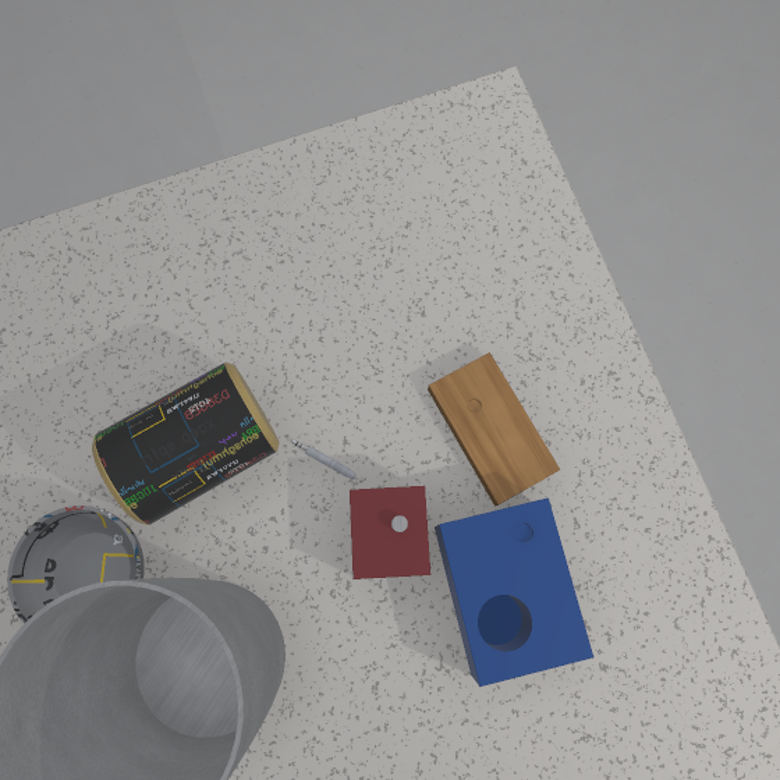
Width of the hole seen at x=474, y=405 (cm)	1.1
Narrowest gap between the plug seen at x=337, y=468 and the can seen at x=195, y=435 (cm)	1.3
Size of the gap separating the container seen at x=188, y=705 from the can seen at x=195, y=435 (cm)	4.5
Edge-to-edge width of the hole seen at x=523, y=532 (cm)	1.3
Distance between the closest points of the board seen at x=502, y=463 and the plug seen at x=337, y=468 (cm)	7.9
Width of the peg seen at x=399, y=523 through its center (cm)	1.1
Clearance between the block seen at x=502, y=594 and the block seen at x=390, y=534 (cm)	0.7
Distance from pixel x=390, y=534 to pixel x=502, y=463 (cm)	10.2
